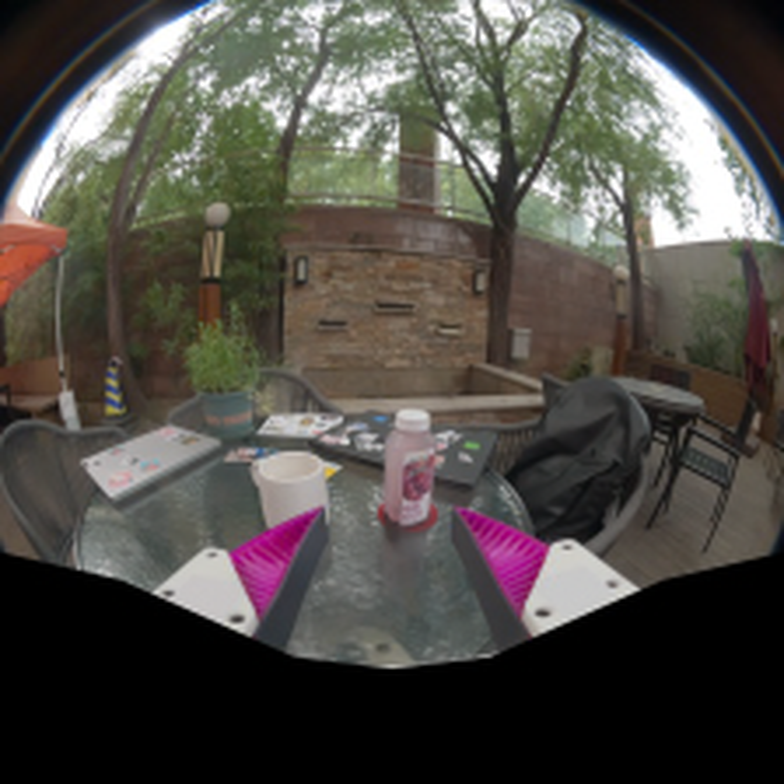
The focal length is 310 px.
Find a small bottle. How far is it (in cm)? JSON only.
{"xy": [411, 453], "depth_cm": 35.5}
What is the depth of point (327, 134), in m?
2.798
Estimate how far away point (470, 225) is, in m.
3.522
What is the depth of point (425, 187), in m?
3.284
